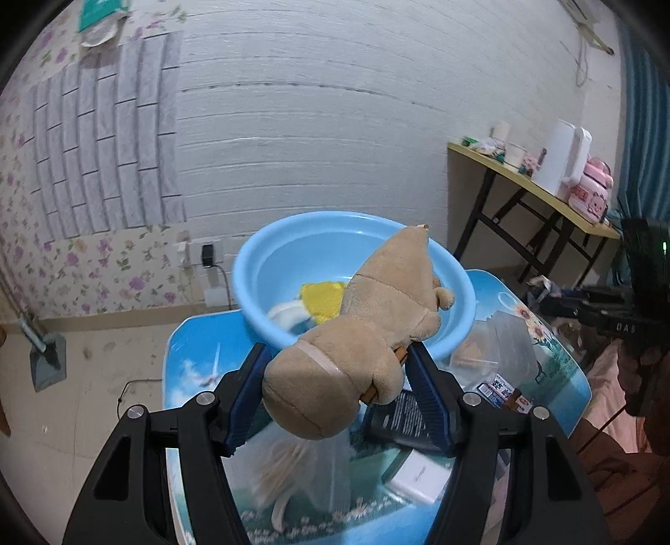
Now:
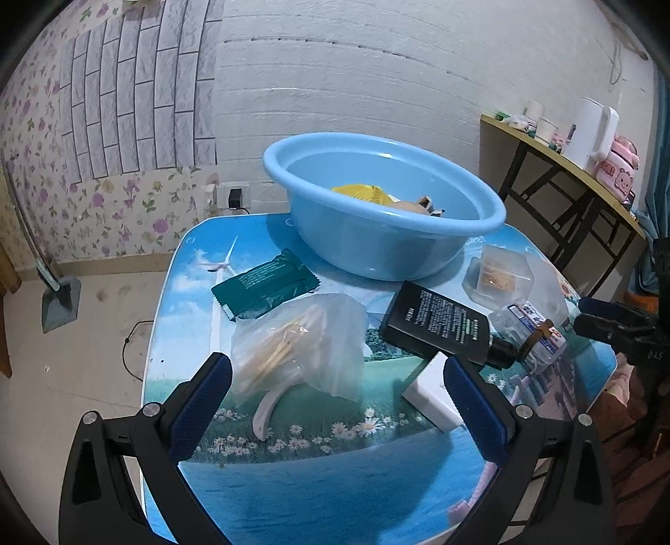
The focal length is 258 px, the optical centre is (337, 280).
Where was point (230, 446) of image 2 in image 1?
[258, 537]
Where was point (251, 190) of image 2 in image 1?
[222, 244]
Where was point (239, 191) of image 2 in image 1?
[211, 247]
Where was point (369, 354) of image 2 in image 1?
[354, 454]
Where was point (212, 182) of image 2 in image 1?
[184, 240]
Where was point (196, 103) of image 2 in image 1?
[159, 159]
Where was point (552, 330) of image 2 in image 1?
[519, 400]
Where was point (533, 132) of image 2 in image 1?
[501, 156]
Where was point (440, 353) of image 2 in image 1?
[413, 450]
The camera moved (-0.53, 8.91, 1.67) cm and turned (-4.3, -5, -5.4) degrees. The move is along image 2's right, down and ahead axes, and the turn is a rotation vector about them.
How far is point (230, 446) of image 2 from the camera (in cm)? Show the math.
Same point in image 1: (258, 537)
Lens distortion: too large to triangulate
Depth ~ 12.5 cm
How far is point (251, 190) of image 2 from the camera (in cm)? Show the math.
Same point in image 1: (222, 244)
Lens distortion: too large to triangulate
Depth ~ 78.2 cm
